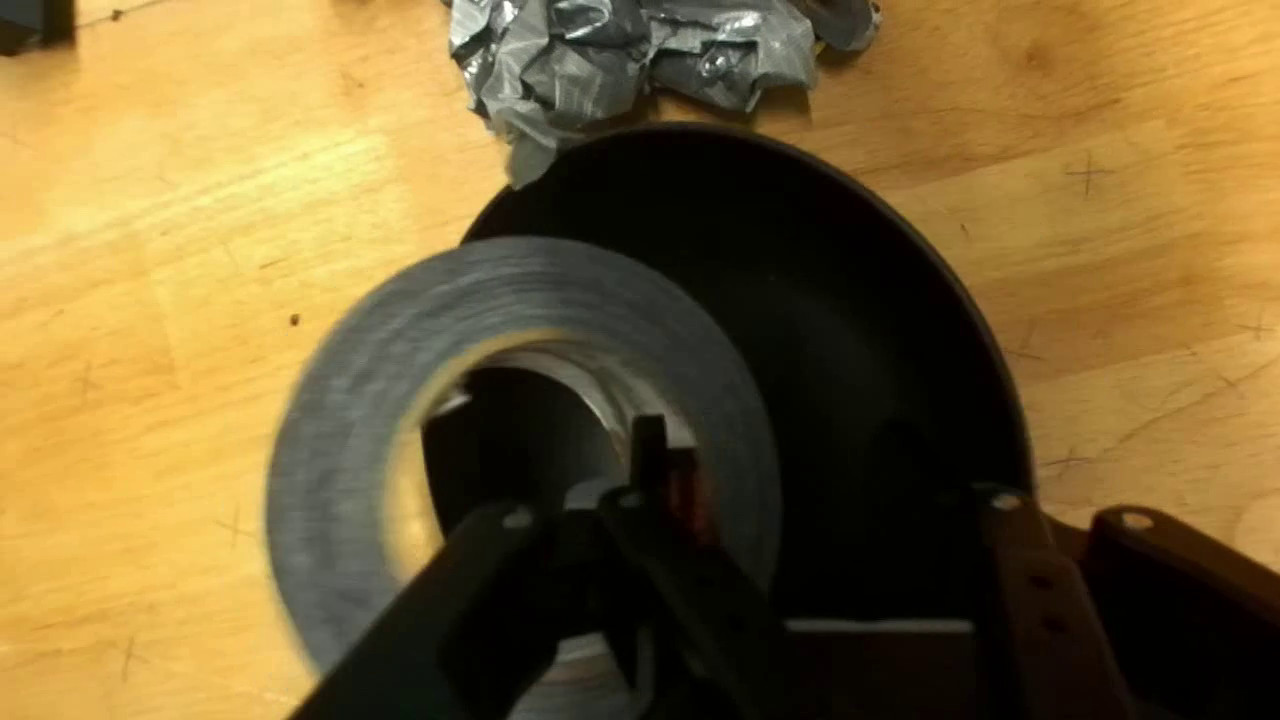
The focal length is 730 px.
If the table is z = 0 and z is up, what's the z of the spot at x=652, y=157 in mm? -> Measured up from the table, the spot at x=652, y=157 is at 51 mm.
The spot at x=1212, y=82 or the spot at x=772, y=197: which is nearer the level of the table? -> The one that's lower is the spot at x=1212, y=82.
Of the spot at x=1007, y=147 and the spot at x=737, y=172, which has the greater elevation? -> Of the spot at x=1007, y=147 and the spot at x=737, y=172, the spot at x=737, y=172 is higher.
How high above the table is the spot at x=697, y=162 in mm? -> Measured up from the table, the spot at x=697, y=162 is at 46 mm.
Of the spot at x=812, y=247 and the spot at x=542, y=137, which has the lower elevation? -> Of the spot at x=812, y=247 and the spot at x=542, y=137, the spot at x=812, y=247 is lower.
